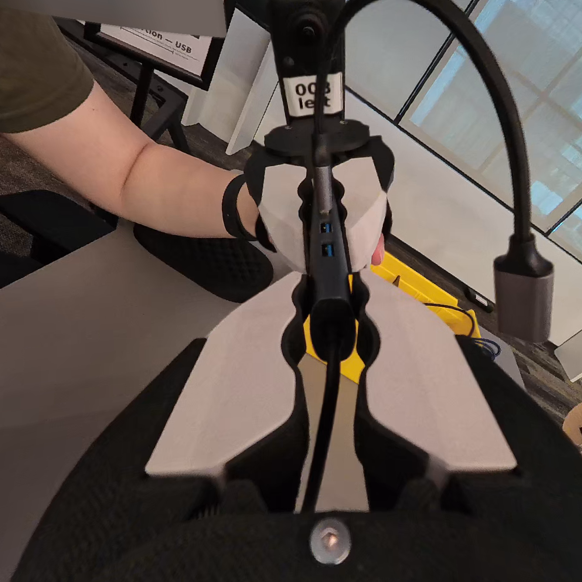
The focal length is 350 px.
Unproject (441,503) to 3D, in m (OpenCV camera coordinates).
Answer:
(0.028, 0.039, 0.060)

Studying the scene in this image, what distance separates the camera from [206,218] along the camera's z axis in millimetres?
398

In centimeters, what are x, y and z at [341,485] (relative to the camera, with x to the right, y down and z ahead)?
(5.4, 20.0, 35.4)

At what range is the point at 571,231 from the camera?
8.541 feet

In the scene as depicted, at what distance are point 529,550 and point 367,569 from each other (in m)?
0.023

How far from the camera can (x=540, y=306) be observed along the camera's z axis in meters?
0.105

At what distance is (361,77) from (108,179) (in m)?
2.653

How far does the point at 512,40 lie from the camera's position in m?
2.179

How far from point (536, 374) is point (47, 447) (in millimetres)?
3143

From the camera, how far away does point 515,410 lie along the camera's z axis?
0.068 m

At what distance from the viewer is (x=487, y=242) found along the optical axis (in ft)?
9.134

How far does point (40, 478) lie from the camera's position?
26.6 cm

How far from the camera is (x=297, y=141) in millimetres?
238

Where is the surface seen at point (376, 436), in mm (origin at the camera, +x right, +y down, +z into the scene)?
(17, 29, 68)

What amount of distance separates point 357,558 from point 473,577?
15 millimetres

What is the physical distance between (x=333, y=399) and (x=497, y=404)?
0.055m

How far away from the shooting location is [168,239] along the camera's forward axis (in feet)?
1.602
